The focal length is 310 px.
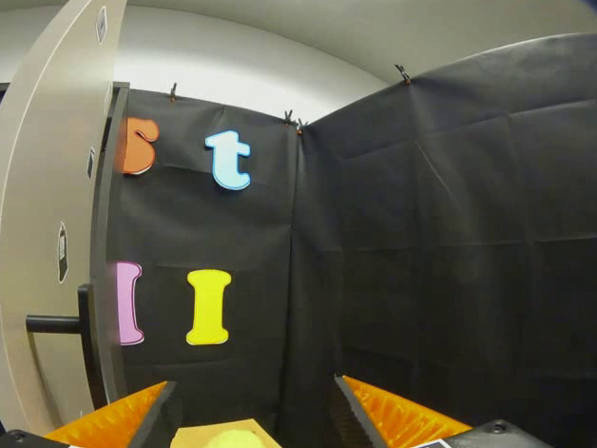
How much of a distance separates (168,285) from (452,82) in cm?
103.8

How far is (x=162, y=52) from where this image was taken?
40.81 inches

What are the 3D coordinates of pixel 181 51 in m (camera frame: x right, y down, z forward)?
(-0.484, -0.898, 1.090)

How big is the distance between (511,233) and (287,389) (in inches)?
36.87

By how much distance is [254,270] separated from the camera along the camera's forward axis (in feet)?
3.283

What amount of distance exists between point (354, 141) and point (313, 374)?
2.824 ft

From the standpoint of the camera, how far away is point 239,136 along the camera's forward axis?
41.70 inches

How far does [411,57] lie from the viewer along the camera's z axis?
1.629 metres

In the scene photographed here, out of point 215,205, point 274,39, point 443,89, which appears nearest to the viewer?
point 443,89

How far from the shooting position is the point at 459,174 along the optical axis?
2.050 ft

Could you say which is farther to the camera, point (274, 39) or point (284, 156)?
point (274, 39)

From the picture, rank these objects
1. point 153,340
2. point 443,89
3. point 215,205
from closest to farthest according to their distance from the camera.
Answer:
point 443,89 → point 153,340 → point 215,205

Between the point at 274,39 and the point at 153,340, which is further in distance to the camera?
the point at 274,39

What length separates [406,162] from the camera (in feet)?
2.466

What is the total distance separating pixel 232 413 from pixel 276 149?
1125 mm

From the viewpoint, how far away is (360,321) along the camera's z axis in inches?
31.06

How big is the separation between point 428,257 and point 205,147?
78.6 cm

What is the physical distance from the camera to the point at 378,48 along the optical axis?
1602 millimetres

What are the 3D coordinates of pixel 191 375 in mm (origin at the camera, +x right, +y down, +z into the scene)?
(-330, 552, 818)

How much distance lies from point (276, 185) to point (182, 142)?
1.239ft

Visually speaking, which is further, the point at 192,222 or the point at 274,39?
the point at 274,39

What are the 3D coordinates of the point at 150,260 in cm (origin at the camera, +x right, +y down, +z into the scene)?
(-43.6, 11.8, 81.7)

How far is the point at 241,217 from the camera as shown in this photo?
1.006 metres
